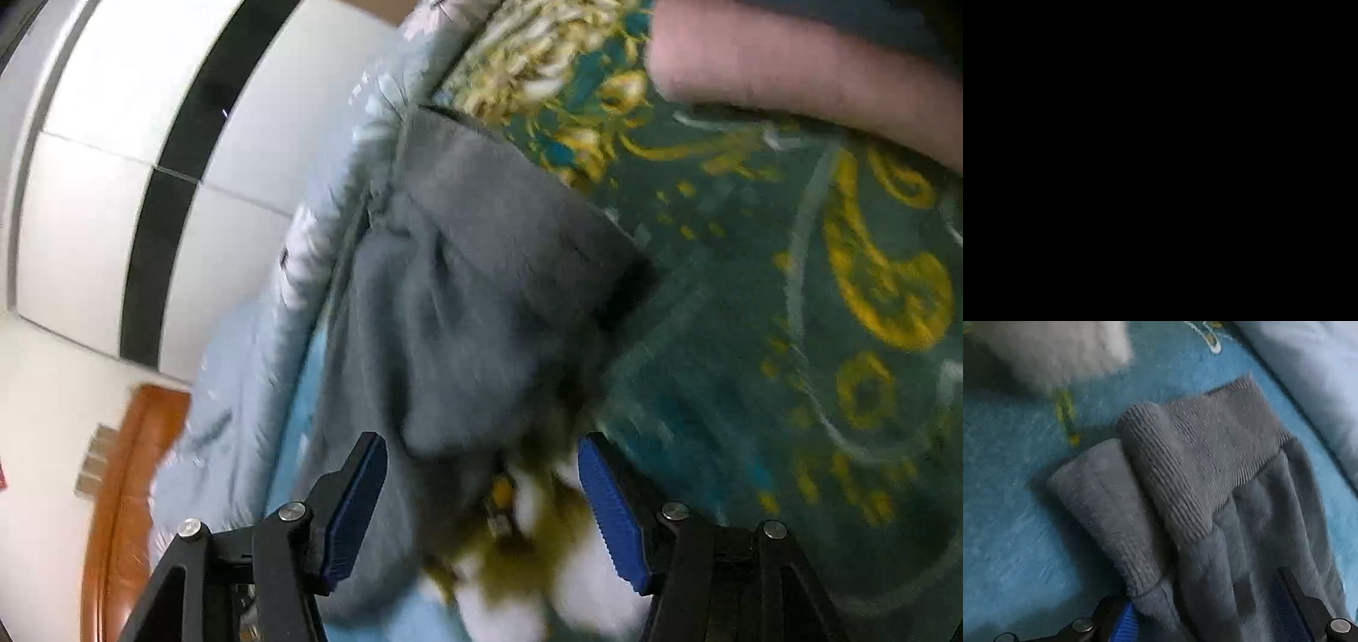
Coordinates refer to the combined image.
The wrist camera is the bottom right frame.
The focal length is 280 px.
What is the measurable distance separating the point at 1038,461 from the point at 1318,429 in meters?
0.291

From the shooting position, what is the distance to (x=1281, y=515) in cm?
13.8

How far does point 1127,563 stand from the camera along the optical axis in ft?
0.328

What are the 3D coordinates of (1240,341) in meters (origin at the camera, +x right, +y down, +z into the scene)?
(0.074, -0.141, 0.245)

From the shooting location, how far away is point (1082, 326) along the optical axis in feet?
0.261

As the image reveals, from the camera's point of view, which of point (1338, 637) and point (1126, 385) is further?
point (1126, 385)

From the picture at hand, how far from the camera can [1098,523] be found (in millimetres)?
101

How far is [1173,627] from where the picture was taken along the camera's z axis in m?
0.105

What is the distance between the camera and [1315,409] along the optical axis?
262mm

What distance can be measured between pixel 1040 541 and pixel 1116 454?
4.6 cm

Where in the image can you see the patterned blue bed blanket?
(968, 496)

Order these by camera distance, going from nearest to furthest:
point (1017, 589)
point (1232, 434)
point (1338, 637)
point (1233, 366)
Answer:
point (1338, 637) → point (1017, 589) → point (1232, 434) → point (1233, 366)

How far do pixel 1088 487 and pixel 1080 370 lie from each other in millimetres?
44

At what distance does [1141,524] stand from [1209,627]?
5.4cm

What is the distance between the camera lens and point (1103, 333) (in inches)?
3.39

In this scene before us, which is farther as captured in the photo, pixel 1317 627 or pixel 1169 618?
pixel 1169 618

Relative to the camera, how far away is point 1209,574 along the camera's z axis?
10.5cm

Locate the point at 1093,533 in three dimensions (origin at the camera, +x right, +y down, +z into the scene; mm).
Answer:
(-26, 19, 102)
